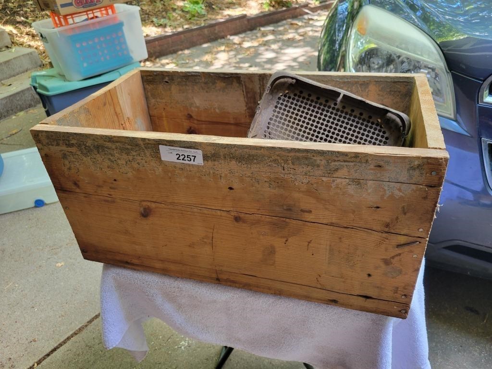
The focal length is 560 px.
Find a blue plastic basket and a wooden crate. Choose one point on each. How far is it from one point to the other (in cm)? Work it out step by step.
Blue plastic basket: at (100, 49), depth ≈ 197.8 cm
Wooden crate: at (247, 189), depth ≈ 89.4 cm
Difference across the image ≈ 71.3 cm
Depth difference = 197.8 - 89.4 = 108.4 cm
Total distance = √(difference across the image² + depth difference²) = √(71.3² + 108.4²) = 129.7 cm
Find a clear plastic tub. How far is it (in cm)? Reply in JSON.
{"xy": [94, 43], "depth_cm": 196.4}
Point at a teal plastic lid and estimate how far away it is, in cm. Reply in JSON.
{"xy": [64, 86], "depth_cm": 191.9}
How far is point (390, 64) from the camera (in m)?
1.309
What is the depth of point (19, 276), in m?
1.619
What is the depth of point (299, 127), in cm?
102.0
